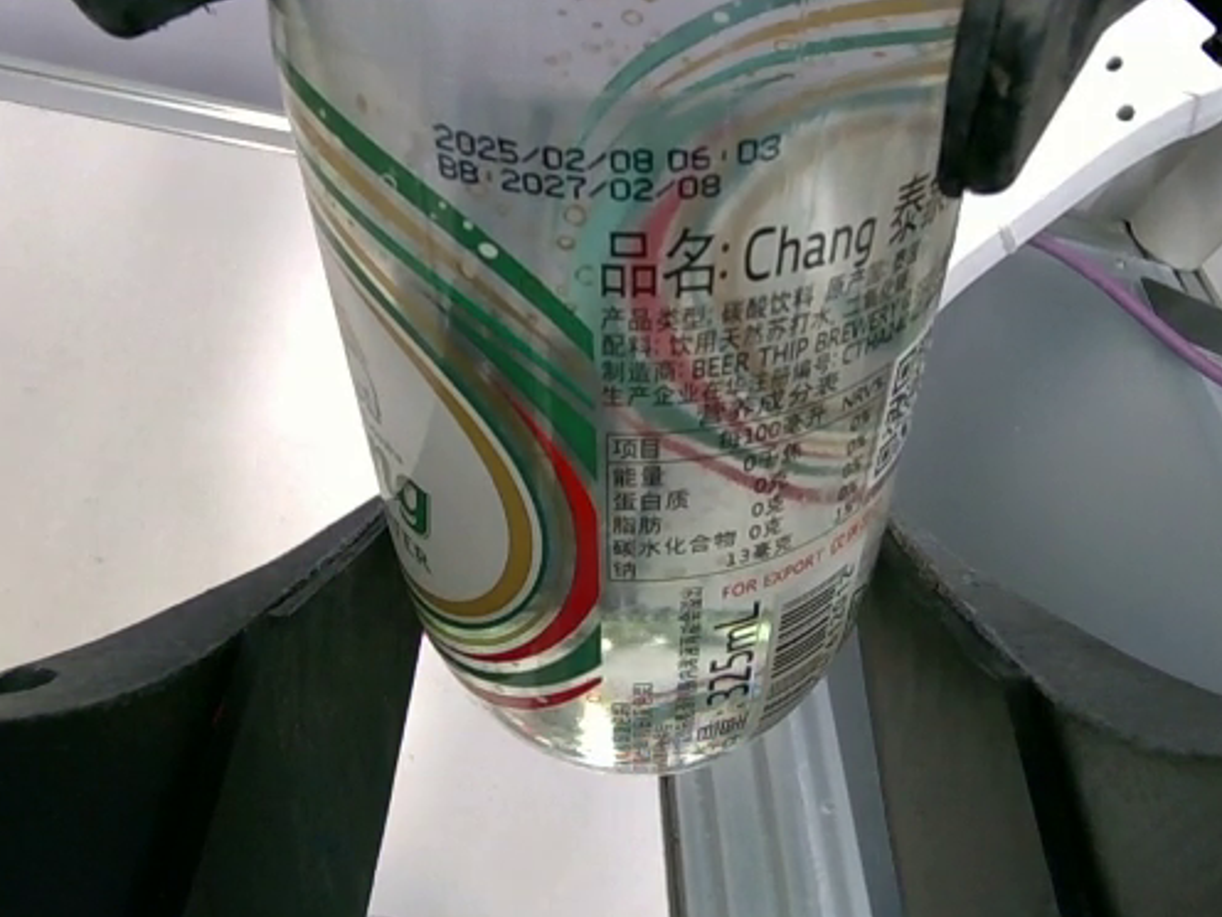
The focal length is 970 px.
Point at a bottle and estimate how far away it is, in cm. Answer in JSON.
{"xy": [617, 57], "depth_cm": 6.2}
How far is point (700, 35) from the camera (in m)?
0.062
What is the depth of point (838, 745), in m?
0.482
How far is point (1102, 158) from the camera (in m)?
0.401
